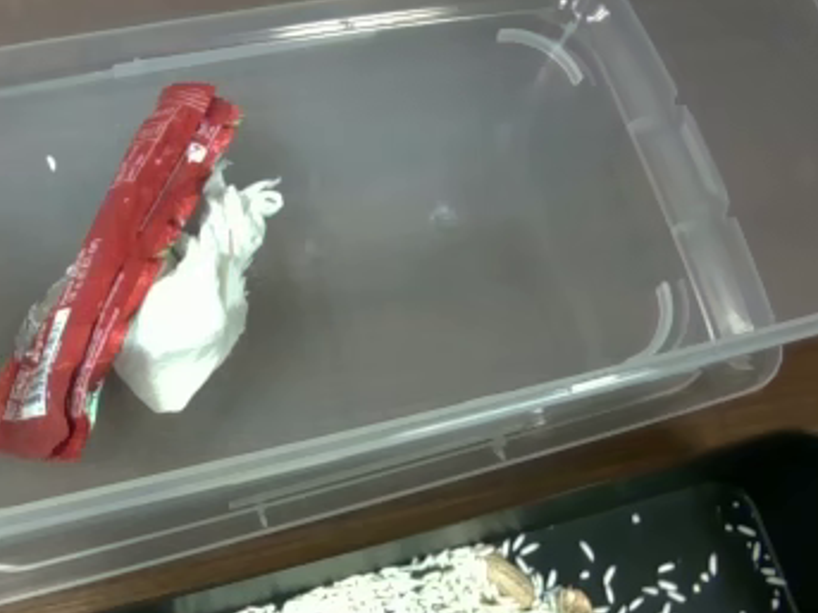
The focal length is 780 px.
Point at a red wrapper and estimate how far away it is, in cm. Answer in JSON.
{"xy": [36, 423], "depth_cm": 20.7}
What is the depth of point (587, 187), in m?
0.29
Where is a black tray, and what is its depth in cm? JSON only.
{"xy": [773, 499], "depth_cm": 26.2}
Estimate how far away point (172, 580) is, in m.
0.24
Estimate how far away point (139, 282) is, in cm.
21.8
